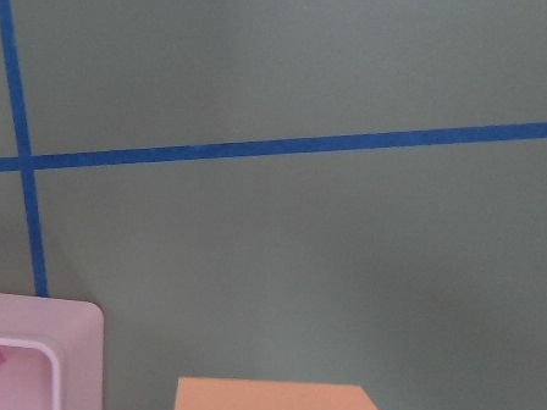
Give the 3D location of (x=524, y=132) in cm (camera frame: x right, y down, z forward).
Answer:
(16.0, -4.6, 37.3)

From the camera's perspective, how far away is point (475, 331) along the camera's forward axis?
0.39 m

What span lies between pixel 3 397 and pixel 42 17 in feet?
0.92

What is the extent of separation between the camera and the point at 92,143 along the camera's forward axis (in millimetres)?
386

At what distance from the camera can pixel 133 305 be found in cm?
39.9

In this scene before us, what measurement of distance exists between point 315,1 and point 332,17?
0.049ft

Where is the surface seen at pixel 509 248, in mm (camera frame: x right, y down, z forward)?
(155, 29, 383)

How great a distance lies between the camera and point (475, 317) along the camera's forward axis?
1.280 ft

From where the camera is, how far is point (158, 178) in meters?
0.39

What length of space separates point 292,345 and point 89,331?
0.459 feet

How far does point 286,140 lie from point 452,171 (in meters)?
0.11

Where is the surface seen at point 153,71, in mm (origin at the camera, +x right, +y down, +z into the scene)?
(-81, -90, 377)

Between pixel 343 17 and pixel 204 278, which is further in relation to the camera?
pixel 204 278

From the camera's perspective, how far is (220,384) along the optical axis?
0.17 metres

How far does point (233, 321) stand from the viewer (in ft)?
1.30

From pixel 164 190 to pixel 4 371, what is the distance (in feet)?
0.61

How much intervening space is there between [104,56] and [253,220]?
0.495 ft

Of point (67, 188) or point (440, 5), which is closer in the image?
point (440, 5)

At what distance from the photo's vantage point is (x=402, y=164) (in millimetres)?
379

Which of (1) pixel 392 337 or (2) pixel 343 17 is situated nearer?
(2) pixel 343 17

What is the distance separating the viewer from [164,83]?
37.8 centimetres
